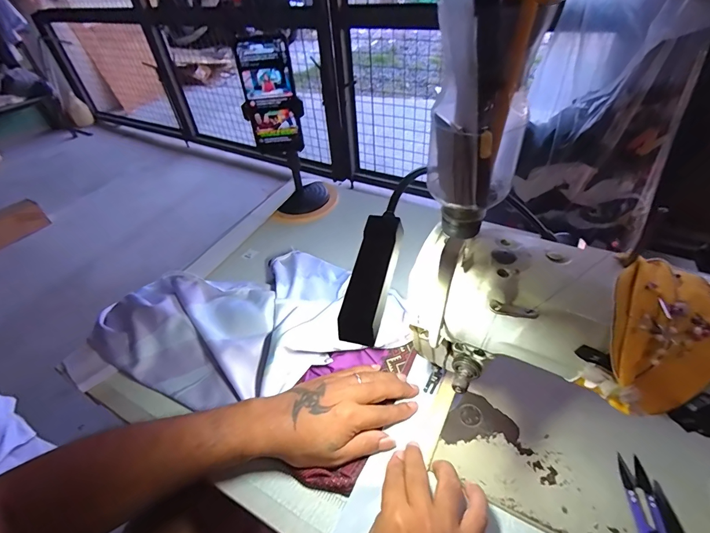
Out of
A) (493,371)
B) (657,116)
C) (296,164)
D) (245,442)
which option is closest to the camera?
(245,442)

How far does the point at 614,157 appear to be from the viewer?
121.1 cm

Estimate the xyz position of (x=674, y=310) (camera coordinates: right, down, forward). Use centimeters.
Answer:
(19.1, 2.6, 21.6)

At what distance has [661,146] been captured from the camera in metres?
1.186

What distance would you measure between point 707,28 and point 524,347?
1.339 meters

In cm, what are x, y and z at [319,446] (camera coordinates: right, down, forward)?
(-3.3, 17.1, 34.2)

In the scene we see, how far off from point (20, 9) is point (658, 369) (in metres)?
2.960

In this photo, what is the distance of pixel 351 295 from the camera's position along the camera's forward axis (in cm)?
22.3

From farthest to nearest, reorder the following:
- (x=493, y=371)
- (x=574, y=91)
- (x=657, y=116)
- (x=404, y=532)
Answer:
(x=574, y=91) > (x=657, y=116) > (x=493, y=371) > (x=404, y=532)

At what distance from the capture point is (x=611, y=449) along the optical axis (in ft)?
1.183

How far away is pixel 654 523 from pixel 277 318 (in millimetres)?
414

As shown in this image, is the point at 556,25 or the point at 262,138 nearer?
the point at 262,138

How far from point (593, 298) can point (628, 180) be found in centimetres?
132.0

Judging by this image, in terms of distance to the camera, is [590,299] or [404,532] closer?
[590,299]

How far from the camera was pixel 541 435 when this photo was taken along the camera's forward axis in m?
0.377

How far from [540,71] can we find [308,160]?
1.249 metres

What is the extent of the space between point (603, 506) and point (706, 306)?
225 millimetres

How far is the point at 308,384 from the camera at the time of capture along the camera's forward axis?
39.4 centimetres

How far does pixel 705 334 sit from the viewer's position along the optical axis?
20.5cm

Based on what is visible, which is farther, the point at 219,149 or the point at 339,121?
the point at 219,149

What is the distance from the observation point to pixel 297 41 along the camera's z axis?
5.458 feet

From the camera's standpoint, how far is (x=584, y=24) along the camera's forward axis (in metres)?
1.176

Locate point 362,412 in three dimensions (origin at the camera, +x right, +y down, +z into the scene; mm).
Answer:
(7, 147, 364)
